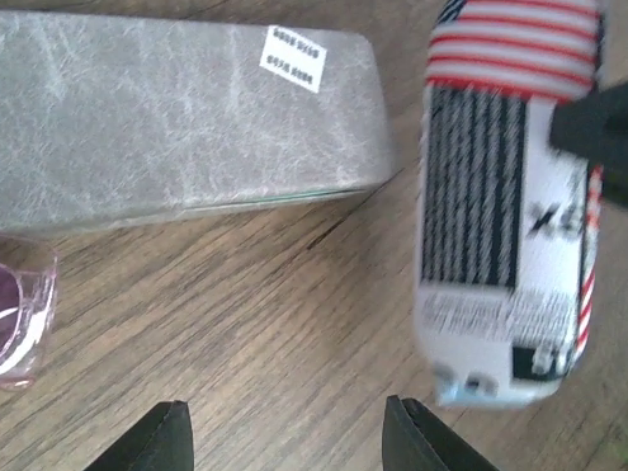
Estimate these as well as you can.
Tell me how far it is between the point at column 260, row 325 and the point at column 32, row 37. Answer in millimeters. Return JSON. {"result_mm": 133}
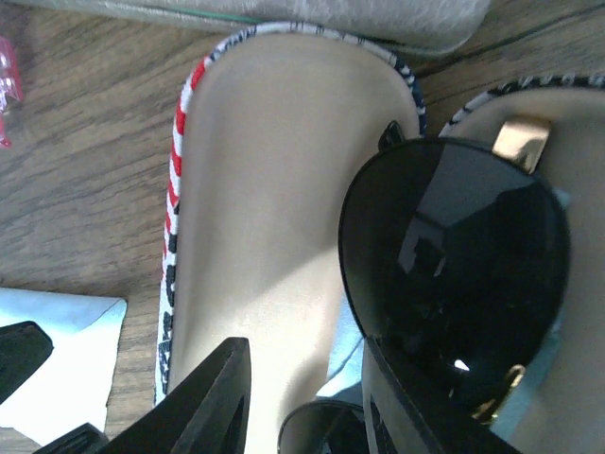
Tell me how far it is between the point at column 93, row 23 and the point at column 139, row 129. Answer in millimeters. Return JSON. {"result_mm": 36}
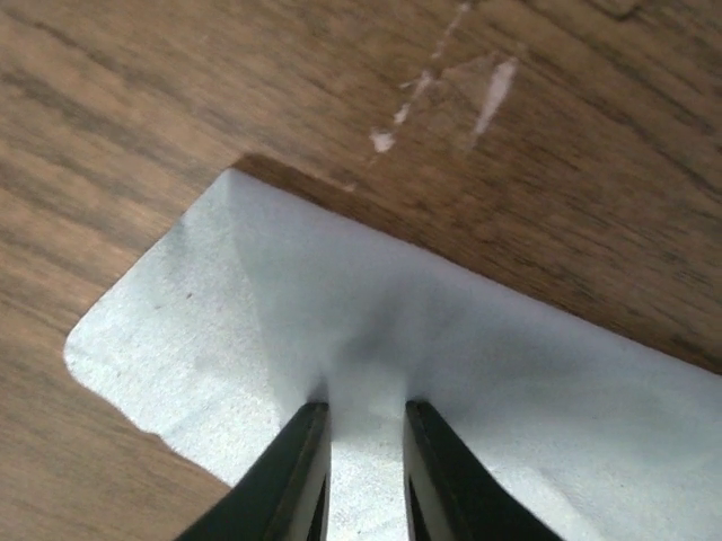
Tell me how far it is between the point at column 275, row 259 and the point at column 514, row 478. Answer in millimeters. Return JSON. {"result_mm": 73}
